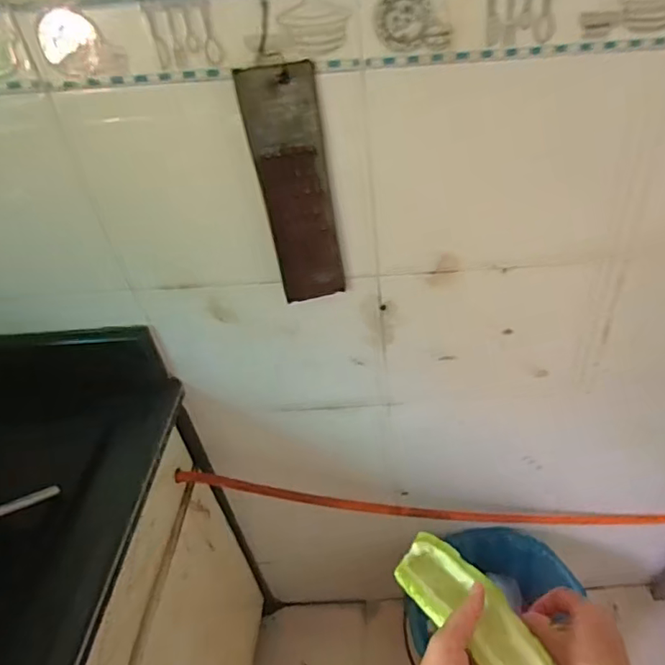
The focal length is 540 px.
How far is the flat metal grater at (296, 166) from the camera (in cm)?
64.5
